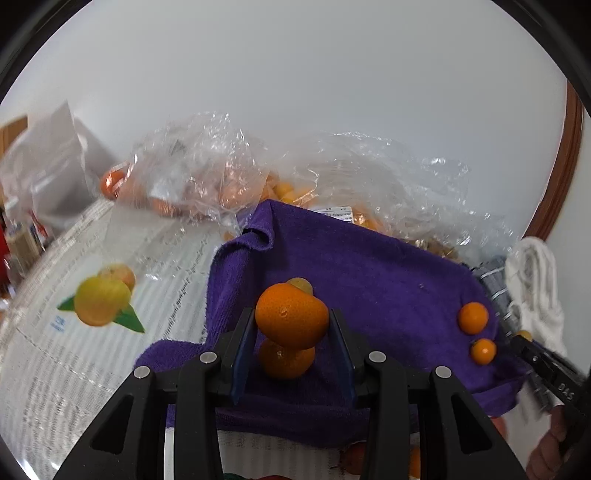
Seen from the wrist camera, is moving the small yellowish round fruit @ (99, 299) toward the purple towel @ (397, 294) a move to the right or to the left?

right

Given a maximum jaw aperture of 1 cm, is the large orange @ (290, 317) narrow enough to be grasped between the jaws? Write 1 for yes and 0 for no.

0

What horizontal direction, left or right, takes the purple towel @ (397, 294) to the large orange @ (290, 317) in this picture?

left

